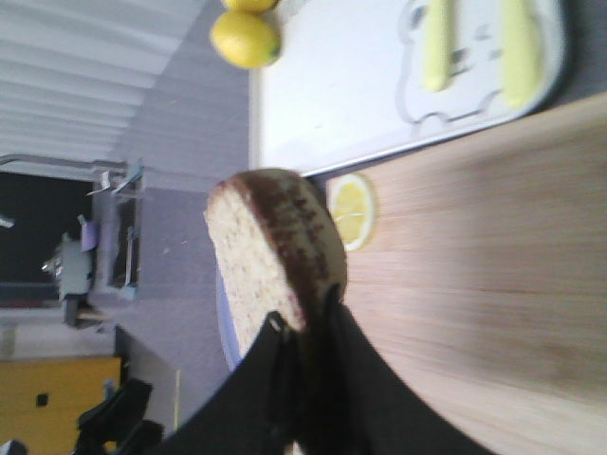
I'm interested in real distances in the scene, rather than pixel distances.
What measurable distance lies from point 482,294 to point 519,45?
133mm

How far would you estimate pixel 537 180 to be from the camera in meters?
0.225

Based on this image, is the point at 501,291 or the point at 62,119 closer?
the point at 501,291

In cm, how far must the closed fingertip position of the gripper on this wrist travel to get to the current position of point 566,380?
15.1

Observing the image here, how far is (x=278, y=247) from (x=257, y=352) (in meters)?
0.024

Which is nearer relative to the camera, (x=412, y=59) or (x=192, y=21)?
(x=412, y=59)

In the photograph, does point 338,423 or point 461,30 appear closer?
point 338,423

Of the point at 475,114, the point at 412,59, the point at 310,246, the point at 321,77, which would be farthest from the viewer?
the point at 321,77

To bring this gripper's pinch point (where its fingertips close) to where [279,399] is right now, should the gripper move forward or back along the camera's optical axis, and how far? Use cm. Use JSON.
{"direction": "back", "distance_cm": 4.0}

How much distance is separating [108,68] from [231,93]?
1.814 feet

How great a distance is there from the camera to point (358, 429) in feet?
0.225

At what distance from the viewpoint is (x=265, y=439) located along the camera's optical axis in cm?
6.4

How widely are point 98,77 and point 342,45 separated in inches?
34.19

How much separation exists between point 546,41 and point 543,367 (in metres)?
0.158

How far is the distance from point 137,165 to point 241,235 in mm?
1143

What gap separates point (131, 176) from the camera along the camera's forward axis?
125.5 centimetres

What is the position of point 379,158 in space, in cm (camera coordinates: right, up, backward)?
(5.8, 4.2, -34.0)

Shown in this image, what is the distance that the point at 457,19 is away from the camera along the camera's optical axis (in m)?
0.294

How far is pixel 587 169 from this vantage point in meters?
0.204

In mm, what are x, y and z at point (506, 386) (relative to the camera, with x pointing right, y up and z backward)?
(101, -83, -232)

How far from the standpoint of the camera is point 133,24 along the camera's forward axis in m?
0.882

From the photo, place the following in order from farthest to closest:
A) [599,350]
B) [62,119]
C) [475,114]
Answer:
1. [62,119]
2. [475,114]
3. [599,350]

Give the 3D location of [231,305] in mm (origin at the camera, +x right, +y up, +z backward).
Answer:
(-23, -30, -158)

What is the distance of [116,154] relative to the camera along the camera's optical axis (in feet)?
4.914

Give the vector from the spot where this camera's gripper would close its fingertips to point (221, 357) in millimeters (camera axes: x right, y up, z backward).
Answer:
(-104, -149, -485)

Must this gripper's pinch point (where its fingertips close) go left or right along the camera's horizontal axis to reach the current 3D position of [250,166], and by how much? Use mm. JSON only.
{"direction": "left", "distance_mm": 63}

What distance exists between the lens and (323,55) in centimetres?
43.3
